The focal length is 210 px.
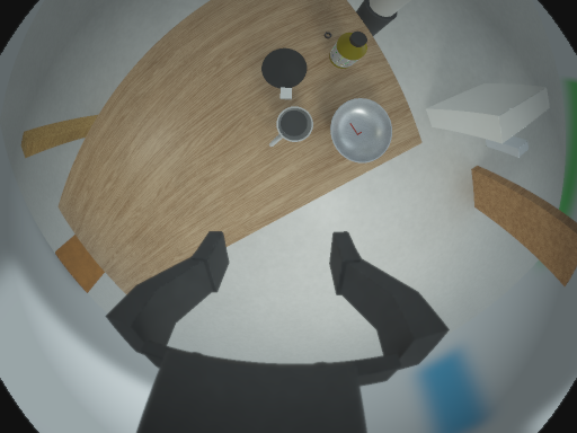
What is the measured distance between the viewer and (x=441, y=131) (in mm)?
1218

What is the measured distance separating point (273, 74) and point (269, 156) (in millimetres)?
201

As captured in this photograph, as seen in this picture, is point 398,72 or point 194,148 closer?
point 194,148

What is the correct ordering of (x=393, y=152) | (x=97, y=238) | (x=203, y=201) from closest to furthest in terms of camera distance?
1. (x=393, y=152)
2. (x=203, y=201)
3. (x=97, y=238)

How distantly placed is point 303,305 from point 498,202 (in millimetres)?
2173

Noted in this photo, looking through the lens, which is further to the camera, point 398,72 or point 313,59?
point 398,72

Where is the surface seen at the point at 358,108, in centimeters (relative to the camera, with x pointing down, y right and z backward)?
(-25.3, 16.6, -41.8)

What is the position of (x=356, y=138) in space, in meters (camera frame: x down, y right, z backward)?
(-0.192, 0.167, -0.460)

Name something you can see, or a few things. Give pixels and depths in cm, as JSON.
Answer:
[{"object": "bowl", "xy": [364, 123], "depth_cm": 44.2}, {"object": "coaster", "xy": [284, 68], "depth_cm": 38.6}, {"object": "block", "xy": [285, 93], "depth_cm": 39.6}, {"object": "mug", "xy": [293, 125], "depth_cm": 45.0}, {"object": "bottle", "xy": [348, 50], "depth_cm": 28.1}]

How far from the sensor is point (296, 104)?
16.93 inches

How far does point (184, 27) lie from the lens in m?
0.32

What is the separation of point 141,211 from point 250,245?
1.18 meters

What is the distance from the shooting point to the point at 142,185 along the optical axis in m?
0.52

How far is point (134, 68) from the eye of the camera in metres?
0.35

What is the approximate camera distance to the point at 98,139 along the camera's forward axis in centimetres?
43.9

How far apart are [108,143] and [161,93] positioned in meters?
0.26

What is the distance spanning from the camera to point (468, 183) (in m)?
1.40

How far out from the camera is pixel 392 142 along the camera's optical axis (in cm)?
46.3
